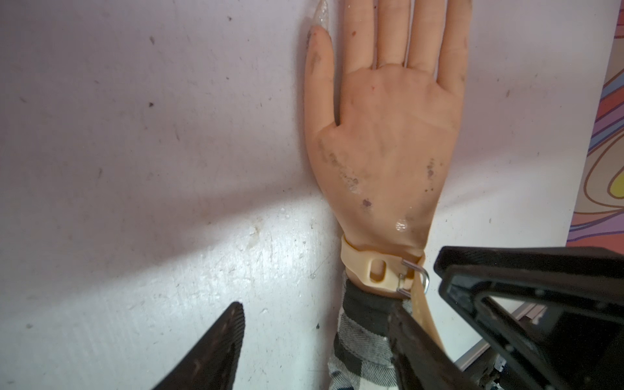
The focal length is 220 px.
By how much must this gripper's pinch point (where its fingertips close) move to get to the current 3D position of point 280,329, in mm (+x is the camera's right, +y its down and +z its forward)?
(-22, 40, 58)

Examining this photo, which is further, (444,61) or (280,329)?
(280,329)

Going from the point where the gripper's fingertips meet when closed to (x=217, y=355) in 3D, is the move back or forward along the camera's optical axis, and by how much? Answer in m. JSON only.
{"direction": "back", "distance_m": 0.025}

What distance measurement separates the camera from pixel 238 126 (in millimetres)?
114

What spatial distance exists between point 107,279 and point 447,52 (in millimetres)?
214

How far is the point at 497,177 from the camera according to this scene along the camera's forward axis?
254 mm

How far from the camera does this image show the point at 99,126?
9.0cm

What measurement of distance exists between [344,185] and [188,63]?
0.310ft

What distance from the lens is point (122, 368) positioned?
0.367ft

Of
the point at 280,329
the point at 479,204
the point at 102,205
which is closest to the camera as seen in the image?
the point at 102,205

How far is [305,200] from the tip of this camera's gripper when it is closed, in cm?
6.5

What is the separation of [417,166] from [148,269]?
0.15 meters

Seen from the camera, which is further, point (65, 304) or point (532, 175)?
point (532, 175)

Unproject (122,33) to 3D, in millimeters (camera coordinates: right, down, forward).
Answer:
(-77, -60, 88)

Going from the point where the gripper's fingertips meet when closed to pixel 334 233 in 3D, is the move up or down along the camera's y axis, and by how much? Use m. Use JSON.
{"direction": "up", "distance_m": 0.022}

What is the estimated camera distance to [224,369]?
0.08m

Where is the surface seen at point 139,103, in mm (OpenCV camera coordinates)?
(-75, -36, 94)

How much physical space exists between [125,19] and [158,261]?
100 mm

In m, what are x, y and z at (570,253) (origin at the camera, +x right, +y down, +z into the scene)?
(0.117, 0.026, 0.098)

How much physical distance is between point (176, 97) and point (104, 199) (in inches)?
2.06

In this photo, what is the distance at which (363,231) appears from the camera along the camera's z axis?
0.13 meters

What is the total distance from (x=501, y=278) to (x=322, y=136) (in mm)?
106

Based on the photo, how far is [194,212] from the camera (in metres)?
0.11

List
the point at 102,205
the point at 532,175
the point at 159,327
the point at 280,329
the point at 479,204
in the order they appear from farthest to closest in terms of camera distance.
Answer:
1. the point at 532,175
2. the point at 479,204
3. the point at 280,329
4. the point at 159,327
5. the point at 102,205

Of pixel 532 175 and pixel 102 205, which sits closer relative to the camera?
pixel 102 205

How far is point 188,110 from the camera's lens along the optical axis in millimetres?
103

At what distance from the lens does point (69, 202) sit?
9.1 centimetres
